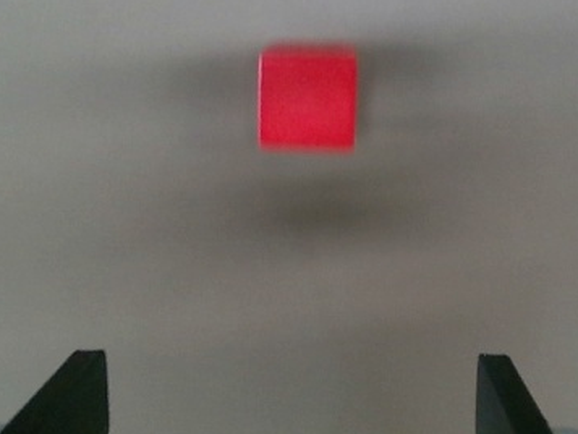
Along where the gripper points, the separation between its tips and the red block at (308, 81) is 15 centimetres.
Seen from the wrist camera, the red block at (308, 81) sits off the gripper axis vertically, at 7 centimetres up.
